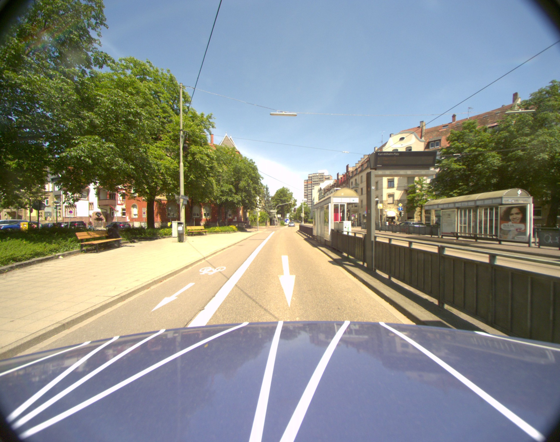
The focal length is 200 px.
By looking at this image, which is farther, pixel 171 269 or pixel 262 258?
pixel 262 258

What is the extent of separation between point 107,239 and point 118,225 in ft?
99.1

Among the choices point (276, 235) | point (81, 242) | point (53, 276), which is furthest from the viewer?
point (276, 235)

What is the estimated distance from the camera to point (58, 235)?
9.74 metres

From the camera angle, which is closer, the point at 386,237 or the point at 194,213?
the point at 386,237

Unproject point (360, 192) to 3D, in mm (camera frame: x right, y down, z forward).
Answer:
(22566, -8777, 55966)

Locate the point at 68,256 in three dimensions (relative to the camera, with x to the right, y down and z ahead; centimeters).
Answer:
(-780, 122, 721)

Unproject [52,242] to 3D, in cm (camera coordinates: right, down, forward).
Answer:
(-919, 76, 792)

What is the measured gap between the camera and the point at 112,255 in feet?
26.8

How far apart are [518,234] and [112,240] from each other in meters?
19.9

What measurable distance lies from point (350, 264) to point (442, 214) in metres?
12.6

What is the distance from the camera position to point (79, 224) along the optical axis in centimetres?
3790

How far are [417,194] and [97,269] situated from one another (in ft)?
139

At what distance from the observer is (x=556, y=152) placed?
1420 cm

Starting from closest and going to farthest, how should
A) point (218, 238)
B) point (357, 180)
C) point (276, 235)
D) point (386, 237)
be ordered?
point (218, 238)
point (386, 237)
point (276, 235)
point (357, 180)

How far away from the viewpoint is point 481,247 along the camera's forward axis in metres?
10.3

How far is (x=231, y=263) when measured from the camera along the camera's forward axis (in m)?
7.77

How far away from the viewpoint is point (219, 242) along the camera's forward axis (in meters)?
13.8

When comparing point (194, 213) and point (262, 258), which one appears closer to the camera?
point (262, 258)

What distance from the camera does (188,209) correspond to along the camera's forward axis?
37.6 m

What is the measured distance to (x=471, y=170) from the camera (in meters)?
24.2

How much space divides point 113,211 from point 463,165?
6345 cm

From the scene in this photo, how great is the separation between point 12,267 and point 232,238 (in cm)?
1219
